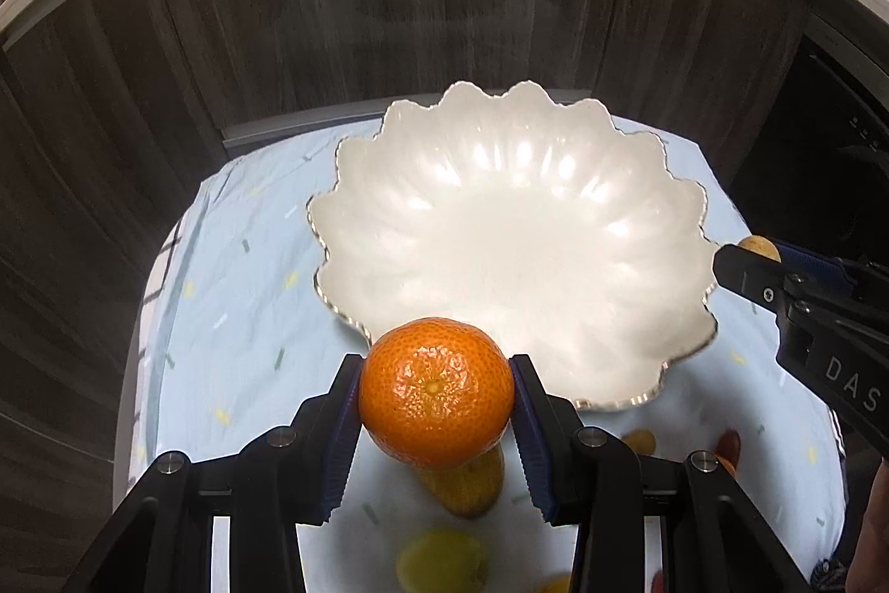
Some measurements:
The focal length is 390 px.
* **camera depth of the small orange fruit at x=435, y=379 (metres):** 0.093
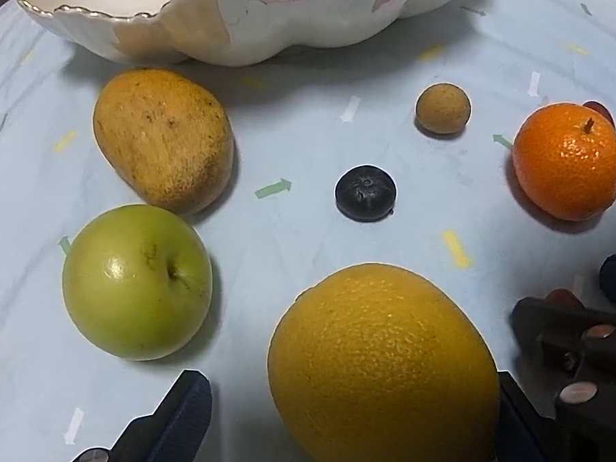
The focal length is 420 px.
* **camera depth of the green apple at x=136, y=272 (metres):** 0.100
